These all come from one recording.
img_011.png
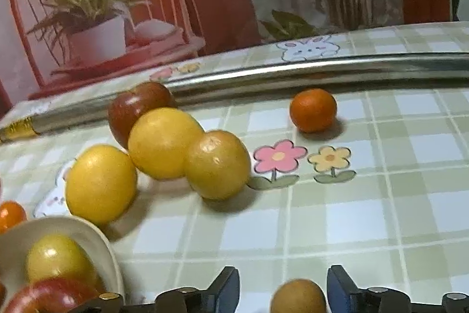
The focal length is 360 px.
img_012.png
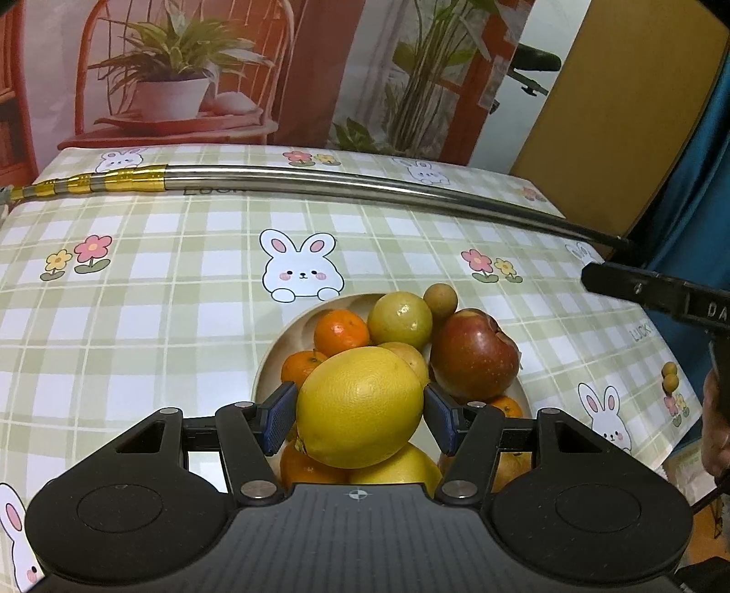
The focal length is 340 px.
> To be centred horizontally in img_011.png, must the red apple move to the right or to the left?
right
